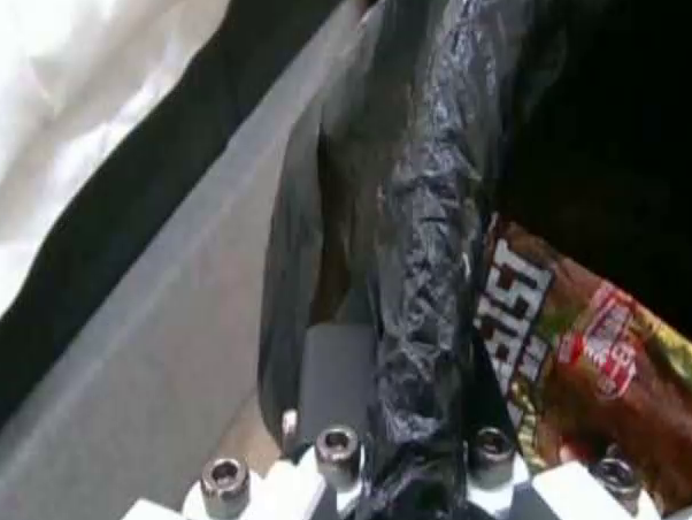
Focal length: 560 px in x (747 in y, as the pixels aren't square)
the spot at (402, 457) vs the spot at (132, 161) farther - The spot at (132, 161)
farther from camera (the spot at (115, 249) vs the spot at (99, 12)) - The spot at (115, 249)
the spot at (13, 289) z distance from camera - 28.6 cm
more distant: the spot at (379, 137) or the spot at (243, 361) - The spot at (243, 361)
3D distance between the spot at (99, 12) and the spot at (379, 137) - 26.3 cm
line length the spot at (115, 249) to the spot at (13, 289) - 14.3 cm
